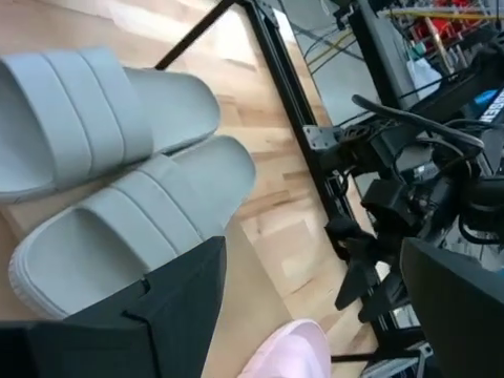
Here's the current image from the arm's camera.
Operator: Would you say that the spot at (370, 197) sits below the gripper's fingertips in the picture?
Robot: No.
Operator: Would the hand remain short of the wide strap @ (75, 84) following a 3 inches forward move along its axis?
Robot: Yes.
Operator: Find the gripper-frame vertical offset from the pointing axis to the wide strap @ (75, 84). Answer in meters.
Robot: Up: 0.046 meters.
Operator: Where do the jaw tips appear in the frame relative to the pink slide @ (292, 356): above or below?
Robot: Above.
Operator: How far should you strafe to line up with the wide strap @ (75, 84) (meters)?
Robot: Left: 0.159 meters.
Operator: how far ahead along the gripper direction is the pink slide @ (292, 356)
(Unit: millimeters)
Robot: Roughly 195 millimeters.
